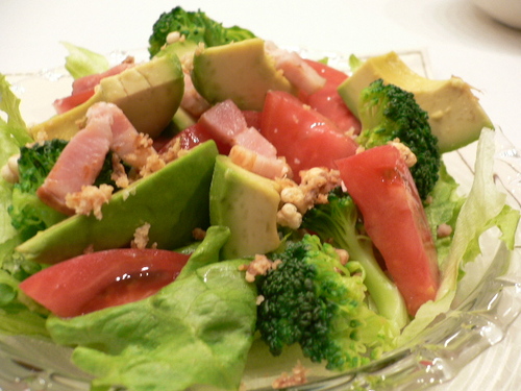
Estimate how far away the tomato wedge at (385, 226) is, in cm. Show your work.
Opposite edges: (364, 150), (435, 298)
True size ≈ 6.0 cm
Size in the image = sqrt((435 - 364)^2 + (298 - 150)^2) = 164 px
Focal length ≈ 530 px
Distance from the camera = focal length * true size / size in the image = 530 * 6.0 / 164 = 19.4 cm
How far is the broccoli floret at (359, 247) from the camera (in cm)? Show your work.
Opposite edges: (310, 209), (407, 322)
True size ≈ 5.6 cm
Size in the image = sqrt((407 - 310)^2 + (322 - 209)^2) = 149 px
Distance from the camera = focal length * true size / size in the image = 530 * 5.6 / 149 = 19.9 cm
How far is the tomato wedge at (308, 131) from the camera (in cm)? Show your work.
Opposite edges: (275, 91), (330, 168)
True size ≈ 4.1 cm
Size in the image = sqrt((330 - 275)^2 + (168 - 91)^2) = 95 px
Distance from the camera = focal length * true size / size in the image = 530 * 4.1 / 95 = 22.9 cm
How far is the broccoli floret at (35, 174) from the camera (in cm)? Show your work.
Opposite edges: (15, 184), (113, 184)
True size ≈ 4.0 cm
Size in the image = 113 - 15 = 98 px
Distance from the camera = focal length * true size / size in the image = 530 * 4.0 / 98 = 21.6 cm
